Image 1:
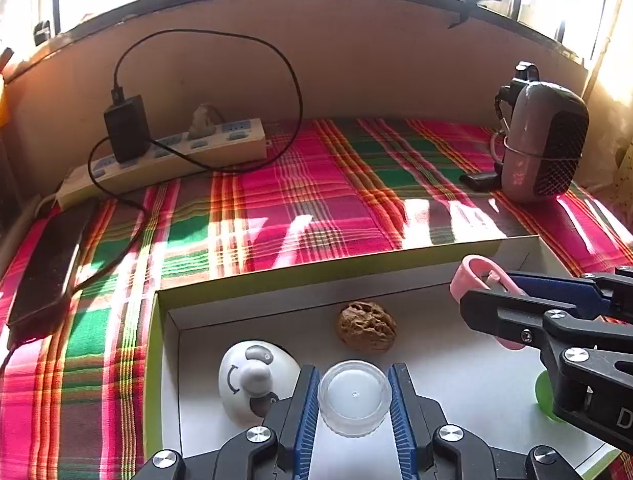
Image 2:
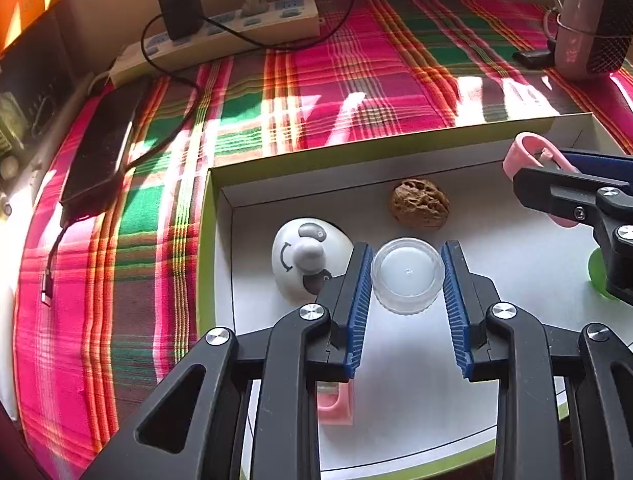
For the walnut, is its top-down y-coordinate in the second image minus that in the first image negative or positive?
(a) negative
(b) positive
a
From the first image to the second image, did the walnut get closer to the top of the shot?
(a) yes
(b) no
a
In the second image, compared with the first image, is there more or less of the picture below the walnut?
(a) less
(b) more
b
